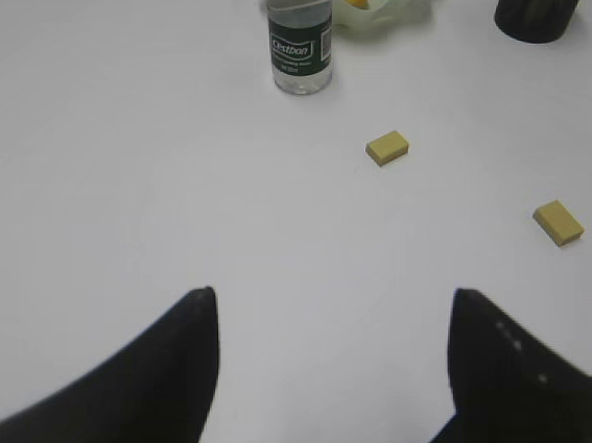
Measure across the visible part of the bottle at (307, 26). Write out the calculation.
Actual span ≈ 5.6 cm
Edge pixels: (268, 26), (332, 26)
Apparent span = 332 - 268 = 64 px
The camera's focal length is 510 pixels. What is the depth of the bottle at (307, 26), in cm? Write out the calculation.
Depth = focal length × actual span / apparent span = 510 × 5.6 / 64 = 44.6 cm
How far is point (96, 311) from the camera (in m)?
0.360
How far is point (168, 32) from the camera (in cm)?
55.8
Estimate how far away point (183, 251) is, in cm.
39.0
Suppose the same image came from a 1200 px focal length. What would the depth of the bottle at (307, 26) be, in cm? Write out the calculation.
Depth = focal length × actual span / apparent span = 1200 × 5.6 / 64 = 105.0 cm
